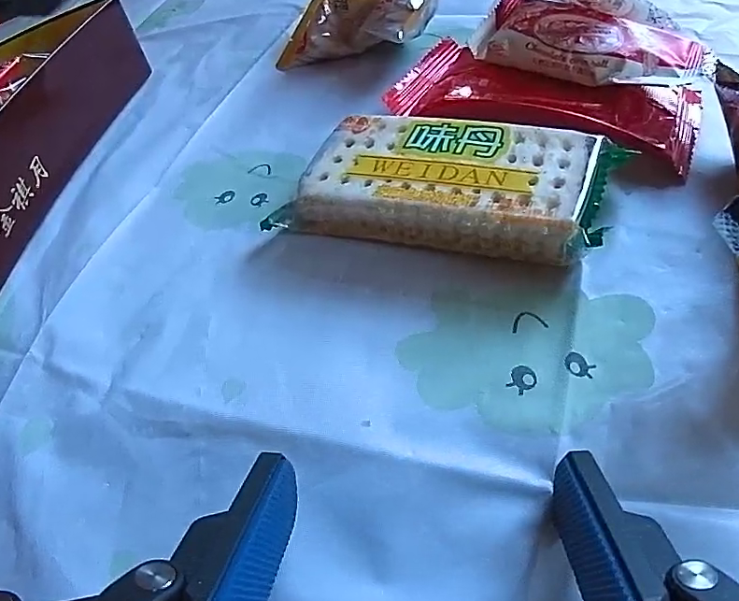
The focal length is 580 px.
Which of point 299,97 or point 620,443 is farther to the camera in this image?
point 299,97

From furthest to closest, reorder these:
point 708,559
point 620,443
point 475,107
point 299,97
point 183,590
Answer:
point 299,97 > point 475,107 > point 620,443 > point 708,559 > point 183,590

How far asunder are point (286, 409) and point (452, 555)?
0.188 feet

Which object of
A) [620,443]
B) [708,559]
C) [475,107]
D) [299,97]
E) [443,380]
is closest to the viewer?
[708,559]

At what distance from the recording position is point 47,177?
230mm

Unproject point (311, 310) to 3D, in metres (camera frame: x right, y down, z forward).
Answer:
(-0.017, 0.003, 0.166)

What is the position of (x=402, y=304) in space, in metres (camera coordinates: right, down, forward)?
(0.009, 0.001, 0.161)

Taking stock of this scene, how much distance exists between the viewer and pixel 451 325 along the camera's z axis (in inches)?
6.03

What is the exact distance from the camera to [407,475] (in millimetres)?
128

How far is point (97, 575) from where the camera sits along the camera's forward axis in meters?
0.125

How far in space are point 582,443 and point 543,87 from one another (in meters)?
0.139

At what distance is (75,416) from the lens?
15.8cm

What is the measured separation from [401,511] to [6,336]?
165 mm

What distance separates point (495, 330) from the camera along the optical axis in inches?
5.88

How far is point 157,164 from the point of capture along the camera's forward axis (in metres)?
0.237

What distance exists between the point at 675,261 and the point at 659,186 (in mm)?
34

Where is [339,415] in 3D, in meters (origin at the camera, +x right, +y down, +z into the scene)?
(-0.008, 0.029, 0.142)

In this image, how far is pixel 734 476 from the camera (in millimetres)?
108

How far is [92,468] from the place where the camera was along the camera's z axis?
5.72 inches

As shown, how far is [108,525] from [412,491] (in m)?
0.082

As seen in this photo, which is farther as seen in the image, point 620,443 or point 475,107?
point 475,107

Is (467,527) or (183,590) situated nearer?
(183,590)

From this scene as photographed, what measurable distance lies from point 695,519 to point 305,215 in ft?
0.458
